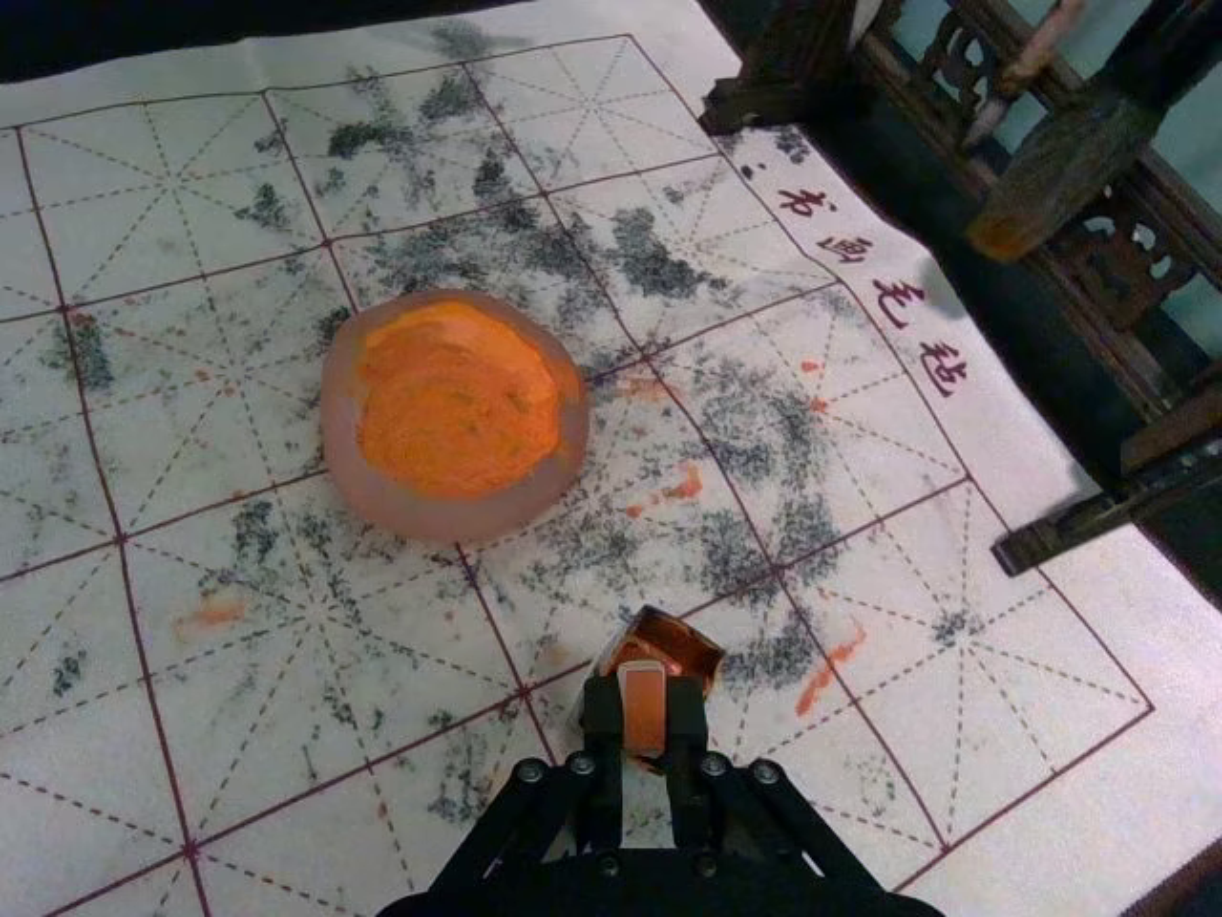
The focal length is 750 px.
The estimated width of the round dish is 9 centimetres.
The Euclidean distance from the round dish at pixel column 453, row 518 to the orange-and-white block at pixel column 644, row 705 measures 12 centimetres.
